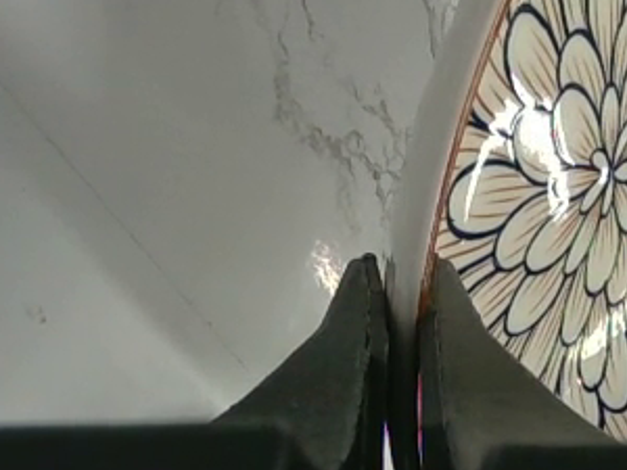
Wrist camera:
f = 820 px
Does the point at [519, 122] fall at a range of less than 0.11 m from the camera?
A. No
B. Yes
A. No
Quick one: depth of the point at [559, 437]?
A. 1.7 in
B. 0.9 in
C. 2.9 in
C. 2.9 in
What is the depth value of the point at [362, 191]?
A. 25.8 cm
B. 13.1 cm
A. 25.8 cm
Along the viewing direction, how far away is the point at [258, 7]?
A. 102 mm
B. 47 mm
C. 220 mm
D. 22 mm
C. 220 mm
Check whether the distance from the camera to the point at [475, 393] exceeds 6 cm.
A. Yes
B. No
A. Yes
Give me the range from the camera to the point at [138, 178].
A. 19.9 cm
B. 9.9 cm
A. 19.9 cm
